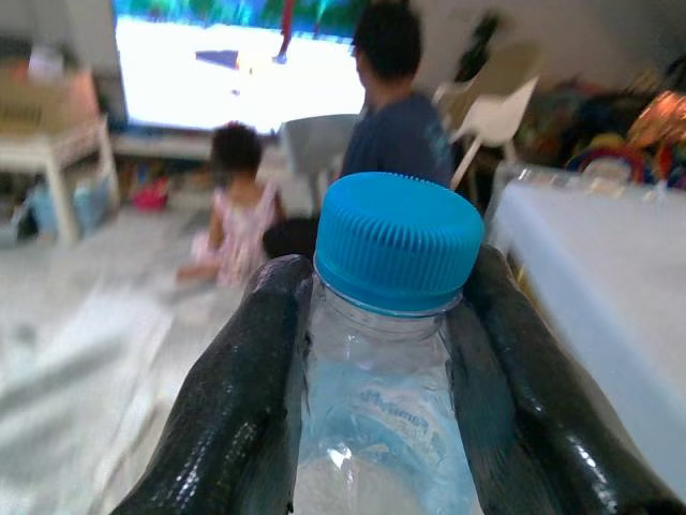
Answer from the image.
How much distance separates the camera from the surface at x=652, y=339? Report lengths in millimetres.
About 244 millimetres from the camera.

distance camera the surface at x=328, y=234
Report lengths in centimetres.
About 7.4 centimetres.

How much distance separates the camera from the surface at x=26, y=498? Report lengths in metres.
Depth: 0.861 metres.

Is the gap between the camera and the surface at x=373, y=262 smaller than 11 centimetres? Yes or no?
yes

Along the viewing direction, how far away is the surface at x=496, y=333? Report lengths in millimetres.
Roughly 65 millimetres.

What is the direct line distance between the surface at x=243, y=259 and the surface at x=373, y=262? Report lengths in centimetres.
Close to 150.3 centimetres.

